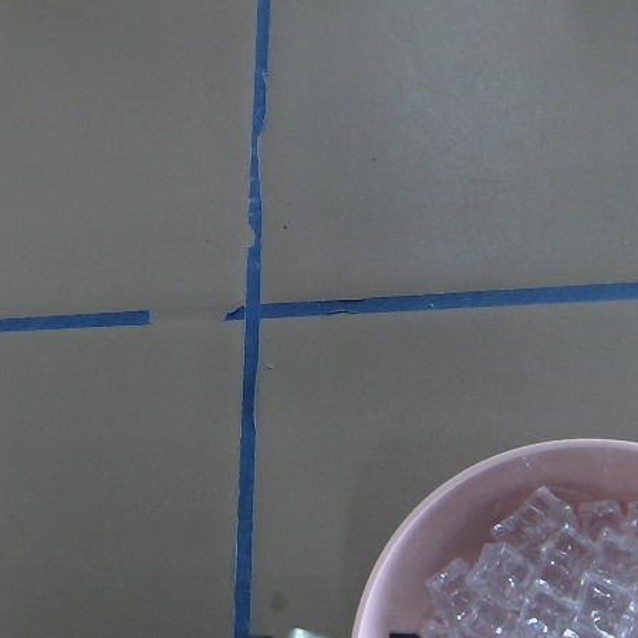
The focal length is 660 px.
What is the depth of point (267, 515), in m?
0.393
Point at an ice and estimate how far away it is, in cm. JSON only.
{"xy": [597, 516], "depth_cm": 31.4}
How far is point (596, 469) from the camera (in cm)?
29.0
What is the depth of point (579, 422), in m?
0.367
